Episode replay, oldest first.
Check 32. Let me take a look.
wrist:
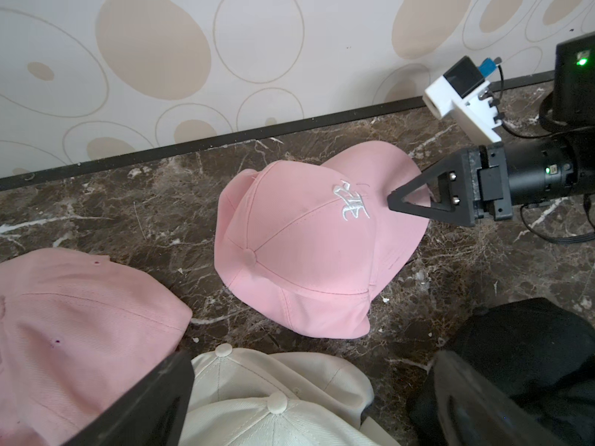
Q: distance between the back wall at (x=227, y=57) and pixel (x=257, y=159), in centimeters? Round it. 11 cm
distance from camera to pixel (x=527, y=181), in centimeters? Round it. 22 cm
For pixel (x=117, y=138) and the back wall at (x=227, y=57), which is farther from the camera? pixel (x=117, y=138)
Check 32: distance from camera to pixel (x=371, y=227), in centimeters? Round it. 25 cm
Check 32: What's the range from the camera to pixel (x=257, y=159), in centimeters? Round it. 34 cm
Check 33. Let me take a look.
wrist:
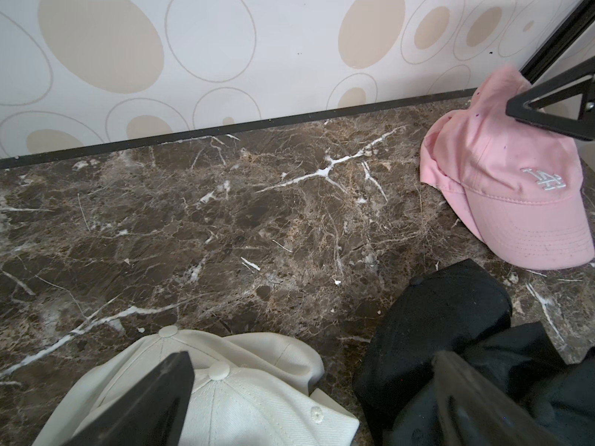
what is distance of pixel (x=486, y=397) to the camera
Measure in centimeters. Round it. 7 cm
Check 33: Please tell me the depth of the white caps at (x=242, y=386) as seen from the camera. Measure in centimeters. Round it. 17 cm
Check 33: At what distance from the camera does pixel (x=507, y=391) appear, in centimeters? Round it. 17 cm
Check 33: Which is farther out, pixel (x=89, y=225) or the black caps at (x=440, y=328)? pixel (x=89, y=225)
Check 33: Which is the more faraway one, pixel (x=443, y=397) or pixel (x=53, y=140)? pixel (x=53, y=140)
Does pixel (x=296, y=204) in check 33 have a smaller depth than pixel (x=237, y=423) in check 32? no
